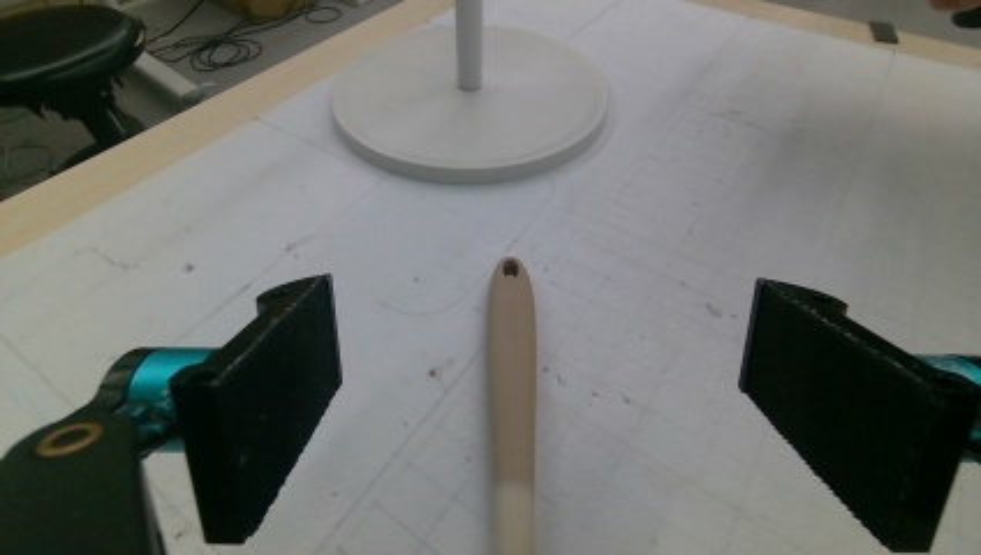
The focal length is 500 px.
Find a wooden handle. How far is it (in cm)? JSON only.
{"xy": [512, 348], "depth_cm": 22.6}
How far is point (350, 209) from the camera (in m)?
0.308
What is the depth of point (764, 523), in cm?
18.8
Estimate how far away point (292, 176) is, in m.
0.330
